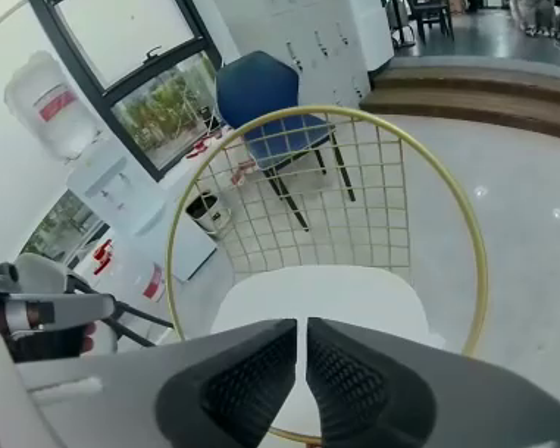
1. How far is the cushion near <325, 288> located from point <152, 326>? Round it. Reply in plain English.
It comes to 48 in.
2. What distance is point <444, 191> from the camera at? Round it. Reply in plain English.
It's 36 in away.
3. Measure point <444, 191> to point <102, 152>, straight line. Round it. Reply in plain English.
About 62 in, straight-line.
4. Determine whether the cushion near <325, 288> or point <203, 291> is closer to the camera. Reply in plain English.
Closer: the cushion near <325, 288>
